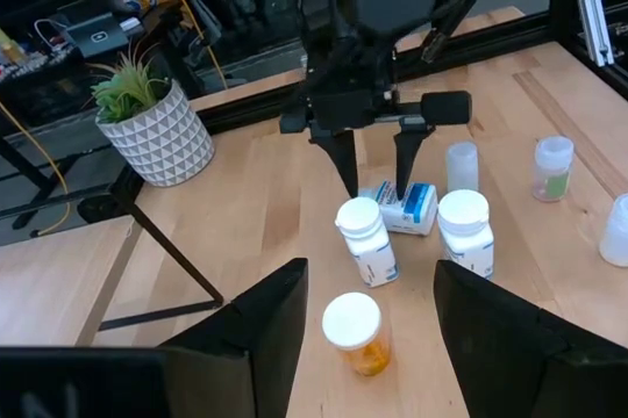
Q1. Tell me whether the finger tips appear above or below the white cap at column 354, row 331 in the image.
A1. Above.

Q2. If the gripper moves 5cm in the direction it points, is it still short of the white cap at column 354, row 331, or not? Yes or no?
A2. Yes.

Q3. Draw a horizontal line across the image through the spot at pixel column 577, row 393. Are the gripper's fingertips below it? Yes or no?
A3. No.

